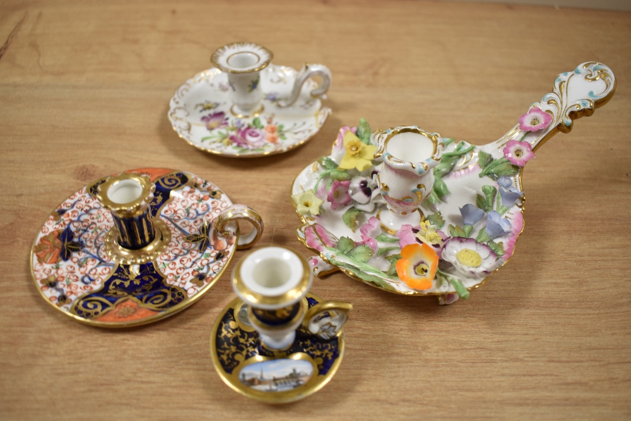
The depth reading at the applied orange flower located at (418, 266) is 38 cm.
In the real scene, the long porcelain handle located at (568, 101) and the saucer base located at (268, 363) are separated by 19 cm, point to point.
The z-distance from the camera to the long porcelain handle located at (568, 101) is 41 cm.
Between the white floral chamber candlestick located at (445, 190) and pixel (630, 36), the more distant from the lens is pixel (630, 36).
